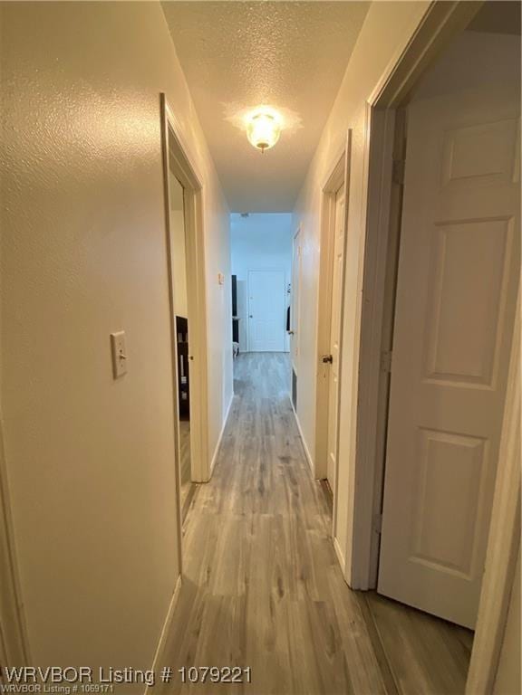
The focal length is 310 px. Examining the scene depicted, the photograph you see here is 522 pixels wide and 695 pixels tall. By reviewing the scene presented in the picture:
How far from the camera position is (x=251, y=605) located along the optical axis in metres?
1.37

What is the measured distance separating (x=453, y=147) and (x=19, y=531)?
159 cm

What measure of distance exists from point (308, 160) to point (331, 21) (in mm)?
1250

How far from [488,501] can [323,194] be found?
6.17 feet

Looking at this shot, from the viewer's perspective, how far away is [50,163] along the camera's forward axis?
0.56 m

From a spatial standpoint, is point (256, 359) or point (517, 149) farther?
point (256, 359)

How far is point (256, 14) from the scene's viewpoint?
116 cm

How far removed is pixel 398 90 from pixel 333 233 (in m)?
1.05

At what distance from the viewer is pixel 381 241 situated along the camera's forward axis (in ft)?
3.96

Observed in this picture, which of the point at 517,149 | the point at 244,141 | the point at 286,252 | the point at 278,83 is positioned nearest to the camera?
the point at 517,149

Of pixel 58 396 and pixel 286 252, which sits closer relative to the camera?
pixel 58 396

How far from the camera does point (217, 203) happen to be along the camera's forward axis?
273cm

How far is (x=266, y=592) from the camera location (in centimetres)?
144

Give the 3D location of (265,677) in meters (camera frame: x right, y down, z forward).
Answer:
(0.02, 1.19, 1.11)

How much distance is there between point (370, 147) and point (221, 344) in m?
2.18

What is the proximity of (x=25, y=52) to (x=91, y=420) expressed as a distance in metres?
0.69

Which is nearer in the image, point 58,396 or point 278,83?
point 58,396

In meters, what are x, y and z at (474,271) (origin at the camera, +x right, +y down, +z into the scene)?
(0.76, -0.27, 1.09)

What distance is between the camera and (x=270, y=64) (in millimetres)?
1418

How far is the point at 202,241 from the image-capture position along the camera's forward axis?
6.76ft

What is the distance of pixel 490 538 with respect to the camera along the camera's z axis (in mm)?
839

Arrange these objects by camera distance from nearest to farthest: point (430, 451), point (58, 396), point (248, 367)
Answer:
1. point (58, 396)
2. point (430, 451)
3. point (248, 367)

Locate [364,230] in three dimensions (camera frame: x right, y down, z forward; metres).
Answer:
(0.41, -0.47, 1.23)
